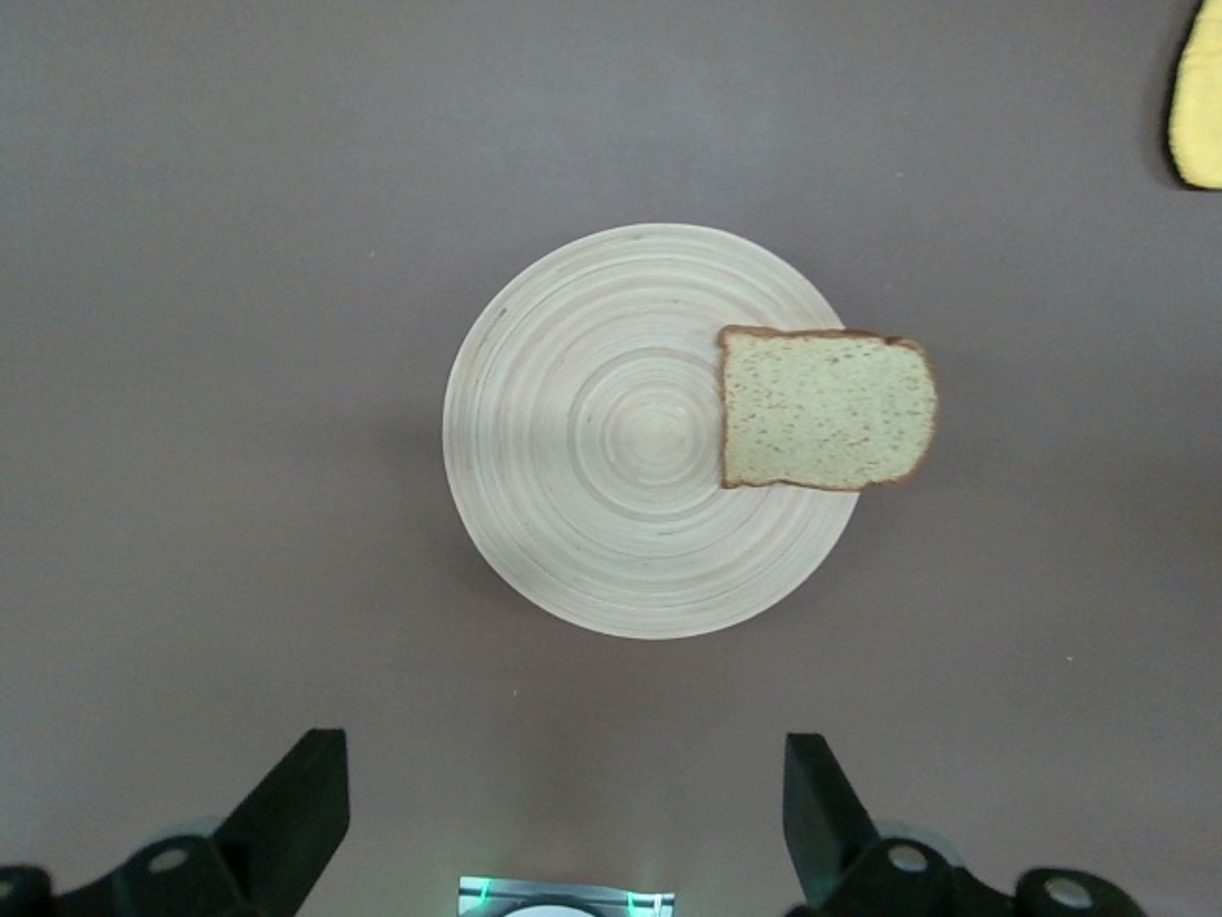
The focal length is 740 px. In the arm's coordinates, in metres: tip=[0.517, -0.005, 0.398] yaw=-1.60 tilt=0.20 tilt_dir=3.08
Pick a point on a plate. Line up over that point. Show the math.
Plate: pixel (583, 396)
Going straight down, the gripper lands at: (605, 401)
Offset right in the picture ≈ -0.015 m
Offset up in the picture ≈ 0.005 m
Picture right, in the arm's axes = (cos(yaw), sin(yaw)) = (cos(-1.60), sin(-1.60)) = (-0.029, -1.000)
Picture up, in the arm's axes = (-sin(yaw), cos(yaw)) = (1.000, -0.029)
Move = offset right · picture right + offset up · picture up = -0.015 · (-0.029, -1.000) + 0.005 · (1.000, -0.029) = (0.005, 0.015) m
Target = tip + move = (0.517, -0.005) + (0.005, 0.015) = (0.522, 0.010) m
Length of the move = √(0.005² + 0.015²) = 0.016 m
Lined up before moving (within 0.02 m)? 0.016 < 0.02, so yes
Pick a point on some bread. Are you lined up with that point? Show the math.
Bread: pixel (829, 409)
Going straight down, the gripper lands at: (605, 401)
Offset right in the picture ≈ 0.152 m
Offset up in the picture ≈ 0.000 m
Picture right, in the arm's axes = (cos(yaw), sin(yaw)) = (cos(-1.60), sin(-1.60)) = (-0.029, -1.000)
Picture up, in the arm's axes = (-sin(yaw), cos(yaw)) = (1.000, -0.029)
Move = offset right · picture right + offset up · picture up = 0.152 · (-0.029, -1.000) + 0.000 · (1.000, -0.029) = (-0.004, -0.152) m
Target = tip + move = (0.517, -0.005) + (-0.004, -0.152) = (0.513, -0.157) m
Length of the move = √((-0.004)² + (-0.152)²) = 0.152 m
Lined up (within 0.02 m)? 0.152 ≥ 0.02, so no
